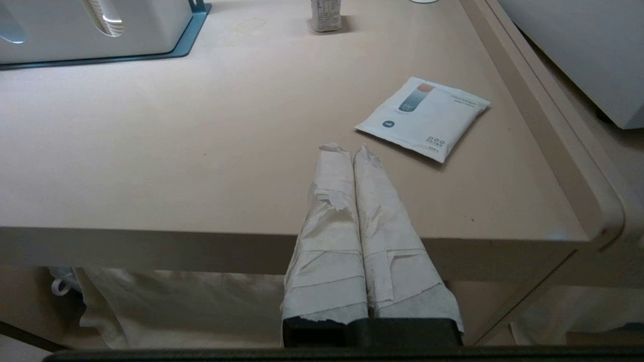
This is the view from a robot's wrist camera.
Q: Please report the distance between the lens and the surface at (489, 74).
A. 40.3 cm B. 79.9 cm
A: A. 40.3 cm
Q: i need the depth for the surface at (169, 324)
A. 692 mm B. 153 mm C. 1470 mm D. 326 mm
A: A. 692 mm
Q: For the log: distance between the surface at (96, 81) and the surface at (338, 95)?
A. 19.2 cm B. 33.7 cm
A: B. 33.7 cm
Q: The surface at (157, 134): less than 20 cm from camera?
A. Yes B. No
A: B. No
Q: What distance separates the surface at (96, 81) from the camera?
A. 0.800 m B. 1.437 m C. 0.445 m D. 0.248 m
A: C. 0.445 m
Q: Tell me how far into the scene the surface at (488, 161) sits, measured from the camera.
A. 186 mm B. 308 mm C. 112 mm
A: B. 308 mm
